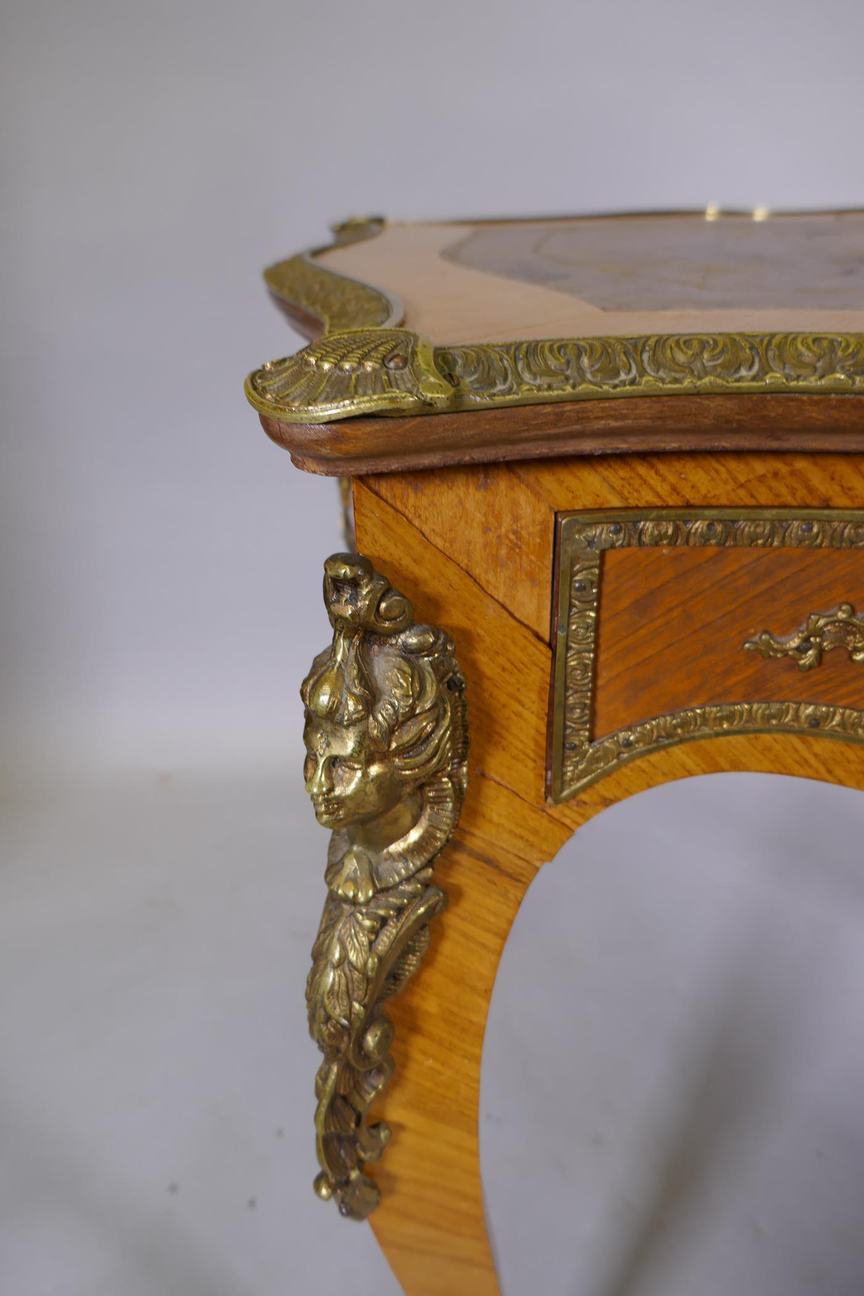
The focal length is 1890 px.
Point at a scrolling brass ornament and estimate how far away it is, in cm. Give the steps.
Location: (373, 844)
Edge pixels: (352, 1217), (389, 585)
Size in the image = √((389 − 352)² + (1217 − 585)²) = 633 px
Real size ≈ 23.5 cm
Depth = focal length × real size / size in the image = 1890 × 23.5 / 633 = 70.2 cm
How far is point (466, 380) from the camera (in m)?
0.627
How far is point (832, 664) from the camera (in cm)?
69.2
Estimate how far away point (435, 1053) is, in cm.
78.2
